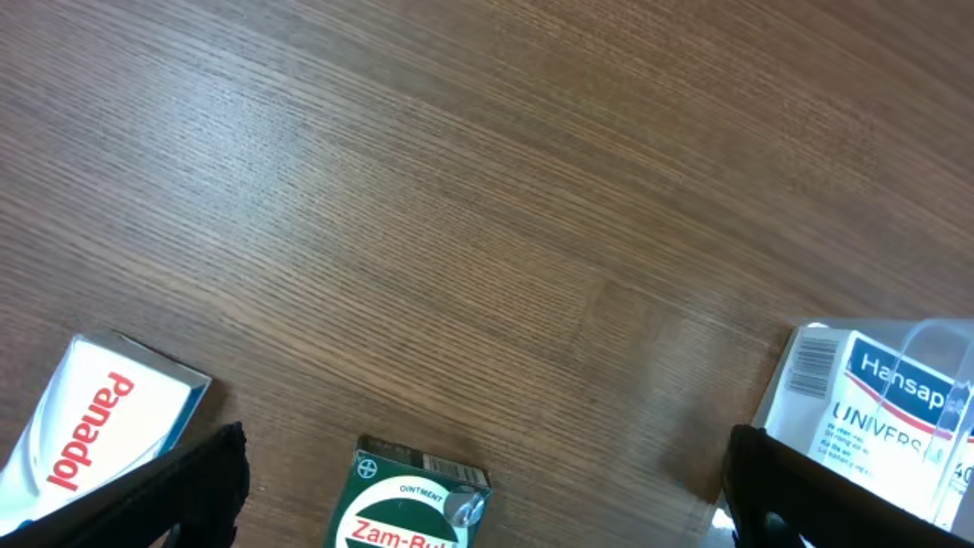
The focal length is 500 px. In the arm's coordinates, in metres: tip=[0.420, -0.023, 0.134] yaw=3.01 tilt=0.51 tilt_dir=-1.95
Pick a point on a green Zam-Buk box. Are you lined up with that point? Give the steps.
Green Zam-Buk box: at (414, 500)
Going straight down, the gripper lands at: (445, 354)
Gap right in the picture ≈ -0.013 m
Gap up in the picture ≈ -0.058 m
Picture right, in the arm's axes = (cos(yaw), sin(yaw)) = (cos(3.01), sin(3.01)) = (-0.991, 0.131)
Picture up, in the arm's axes = (-sin(yaw), cos(yaw)) = (-0.131, -0.991)
Move = gap right × picture right + gap up × picture up = -0.013 × (-0.991, 0.131) + (-0.058) × (-0.131, -0.991) = (0.020, 0.056) m
New position = tip + move = (0.420, -0.023) + (0.020, 0.056) = (0.440, 0.033) m
Distance to move = √(0.020² + 0.056²) = 0.059 m
Lined up (within 0.02 m)? 0.059 ≥ 0.02, so no
